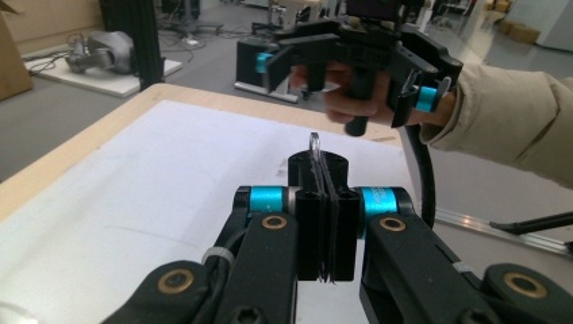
(1) I'd like the distance from the camera to pixel 25,20. Answer in mm.
Solution: 2209 mm
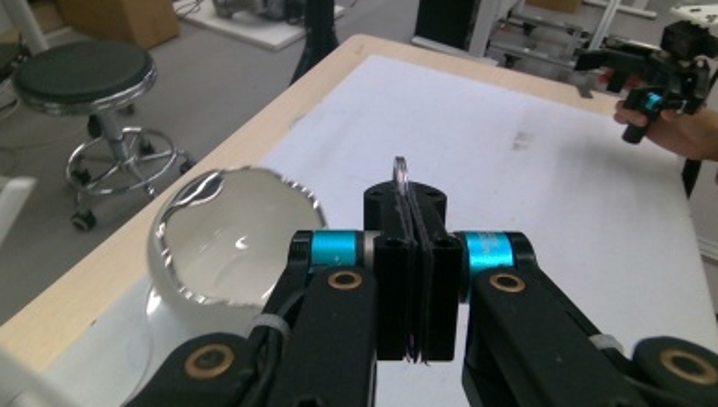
(2) I'd like the distance from the camera to pixel 557,73. Answer in mm.
Solution: 2206 mm
